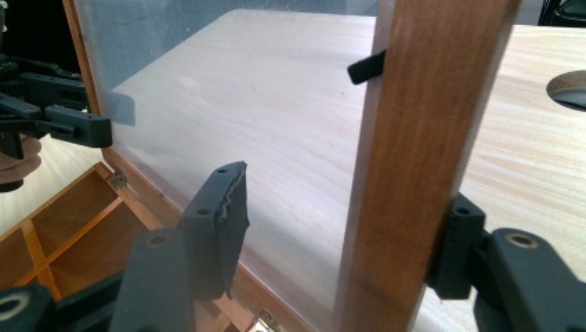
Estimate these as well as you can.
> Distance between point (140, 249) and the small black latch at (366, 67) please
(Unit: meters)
0.061 m
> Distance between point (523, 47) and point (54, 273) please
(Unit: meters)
0.406 m
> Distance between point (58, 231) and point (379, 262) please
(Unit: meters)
0.255 m
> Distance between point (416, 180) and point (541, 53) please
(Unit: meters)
0.292 m
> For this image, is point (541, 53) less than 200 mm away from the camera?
nope
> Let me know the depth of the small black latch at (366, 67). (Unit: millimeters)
60 mm
